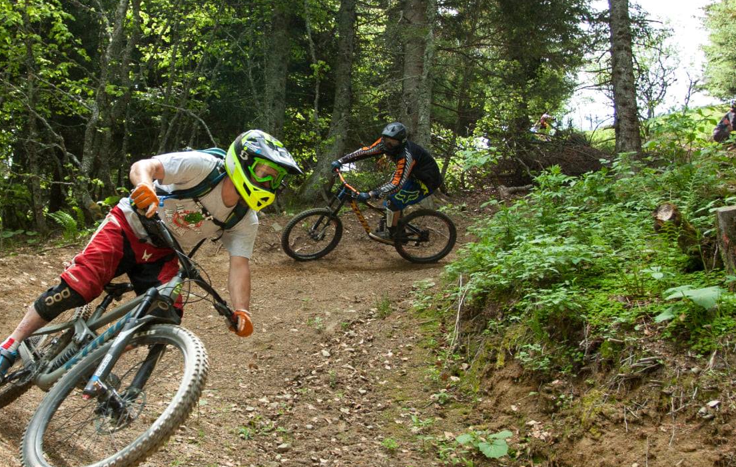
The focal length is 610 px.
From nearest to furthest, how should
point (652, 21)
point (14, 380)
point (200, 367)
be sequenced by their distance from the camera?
point (200, 367) < point (14, 380) < point (652, 21)

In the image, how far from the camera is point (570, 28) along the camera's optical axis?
15739 millimetres

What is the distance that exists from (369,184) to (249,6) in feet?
17.6

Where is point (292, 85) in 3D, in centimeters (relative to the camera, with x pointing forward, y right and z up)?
(1670, -212, 400)

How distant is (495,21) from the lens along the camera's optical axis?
52.1 feet

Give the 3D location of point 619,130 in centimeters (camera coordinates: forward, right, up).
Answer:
(1209, 468, 192)

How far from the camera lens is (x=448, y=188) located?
17.6 metres

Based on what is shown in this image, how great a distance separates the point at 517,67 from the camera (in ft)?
53.7

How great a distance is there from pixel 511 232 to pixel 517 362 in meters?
2.21

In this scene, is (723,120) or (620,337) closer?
(620,337)

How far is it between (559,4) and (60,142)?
1171cm

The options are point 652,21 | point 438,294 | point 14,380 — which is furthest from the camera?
point 652,21

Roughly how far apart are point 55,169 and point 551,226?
13167 mm

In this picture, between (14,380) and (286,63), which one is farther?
(286,63)

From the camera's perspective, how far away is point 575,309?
5190mm

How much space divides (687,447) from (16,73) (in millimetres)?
13022

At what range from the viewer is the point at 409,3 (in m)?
13.5

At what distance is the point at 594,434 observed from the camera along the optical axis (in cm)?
439

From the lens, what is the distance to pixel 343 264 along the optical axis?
10472 millimetres

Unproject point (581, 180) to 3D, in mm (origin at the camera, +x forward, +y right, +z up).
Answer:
(8862, 2933, 719)

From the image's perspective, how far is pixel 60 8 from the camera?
12.3 metres

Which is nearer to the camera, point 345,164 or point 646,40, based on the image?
point 345,164

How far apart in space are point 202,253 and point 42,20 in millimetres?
7291
